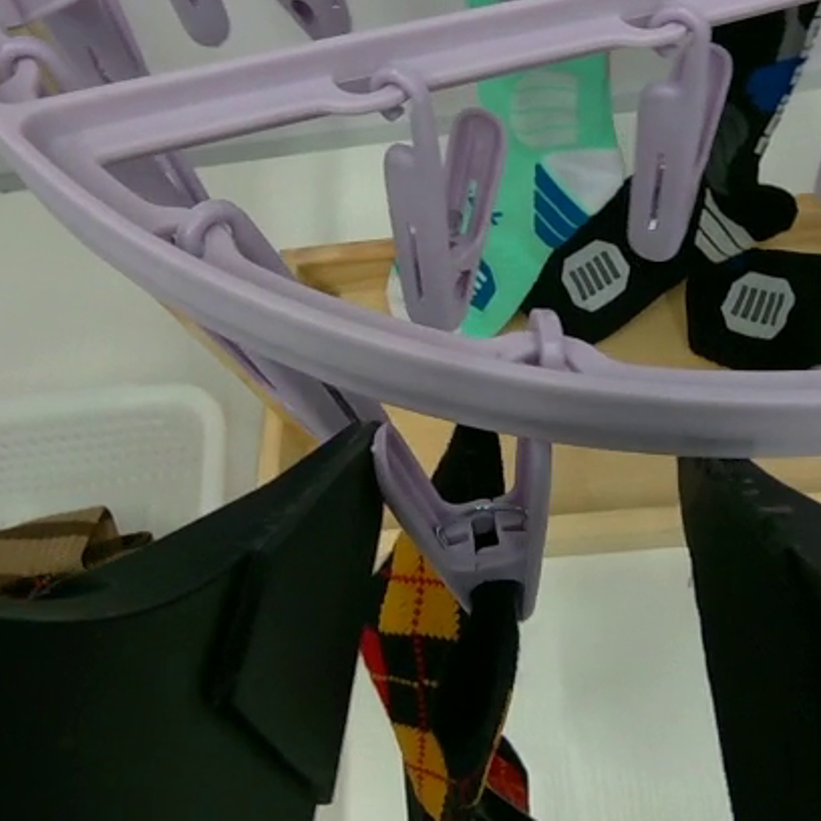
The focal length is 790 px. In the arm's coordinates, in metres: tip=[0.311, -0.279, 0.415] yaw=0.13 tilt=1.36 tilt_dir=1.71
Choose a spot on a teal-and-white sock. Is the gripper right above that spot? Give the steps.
Teal-and-white sock: pixel (550, 105)
Where the gripper would land: (577, 663)
Gap right in the image ≈ -0.002 m
Gap up in the image ≈ 0.285 m
Image right, in the arm's axes = (cos(yaw), sin(yaw)) = (cos(0.13), sin(0.13)) = (0.992, 0.130)
Image up, in the arm's axes = (-sin(yaw), cos(yaw)) = (-0.130, 0.992)
Move = gap right × image right + gap up × image up = -0.002 × (0.992, 0.130) + 0.285 × (-0.130, 0.992) = (-0.039, 0.282) m
New position = tip + move = (0.311, -0.279) + (-0.039, 0.282) = (0.272, 0.003) m
Length of the move = √((-0.039)² + 0.282²) = 0.285 m
Lined up (within 0.02 m)? 0.285 ≥ 0.02, so no
